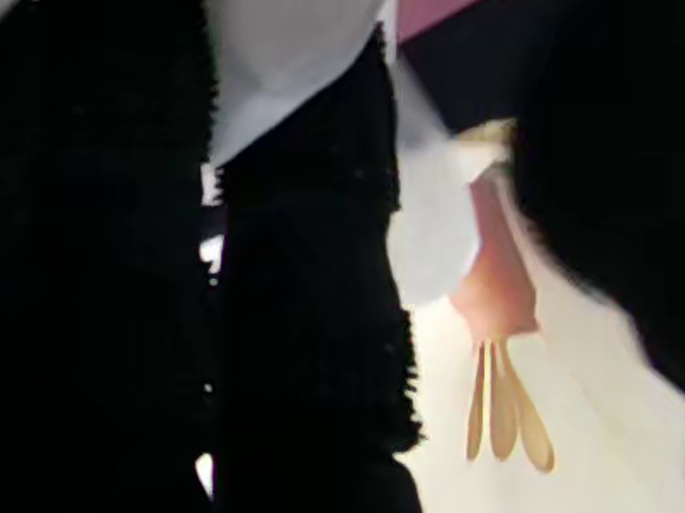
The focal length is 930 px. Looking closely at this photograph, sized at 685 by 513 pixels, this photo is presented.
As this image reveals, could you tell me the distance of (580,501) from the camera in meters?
0.606

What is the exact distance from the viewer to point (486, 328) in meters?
0.605

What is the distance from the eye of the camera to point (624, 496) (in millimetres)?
629

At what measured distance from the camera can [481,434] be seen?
0.578 m

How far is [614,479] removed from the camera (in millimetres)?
628
